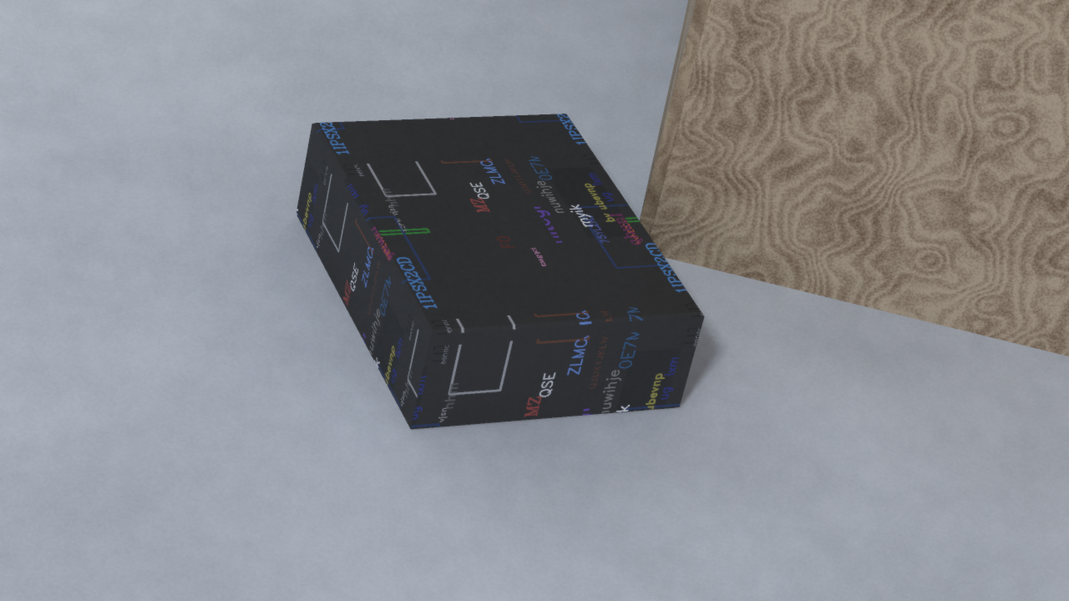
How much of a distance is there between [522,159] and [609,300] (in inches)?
2.44

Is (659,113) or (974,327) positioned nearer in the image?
(974,327)

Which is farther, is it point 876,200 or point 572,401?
point 876,200

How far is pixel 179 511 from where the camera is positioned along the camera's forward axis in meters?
0.660

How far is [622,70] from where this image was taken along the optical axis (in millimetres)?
864

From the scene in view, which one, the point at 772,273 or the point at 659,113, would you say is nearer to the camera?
the point at 772,273

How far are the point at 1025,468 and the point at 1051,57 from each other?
0.338 ft

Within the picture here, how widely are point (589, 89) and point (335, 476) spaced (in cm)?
20.7

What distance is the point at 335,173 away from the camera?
2.420ft

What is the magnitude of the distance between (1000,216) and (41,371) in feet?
0.821

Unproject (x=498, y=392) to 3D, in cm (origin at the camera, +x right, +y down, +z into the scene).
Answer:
(-0.9, 2.2, 70.4)

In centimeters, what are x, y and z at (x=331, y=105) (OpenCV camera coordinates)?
(-5.6, -5.4, 81.6)

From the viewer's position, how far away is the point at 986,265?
0.773m

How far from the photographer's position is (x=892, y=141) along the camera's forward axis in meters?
0.757

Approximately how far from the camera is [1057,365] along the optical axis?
77.9 cm

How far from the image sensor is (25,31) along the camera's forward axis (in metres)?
0.817

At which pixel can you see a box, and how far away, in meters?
[495,270], 0.711 meters

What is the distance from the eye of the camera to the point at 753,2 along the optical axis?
741mm
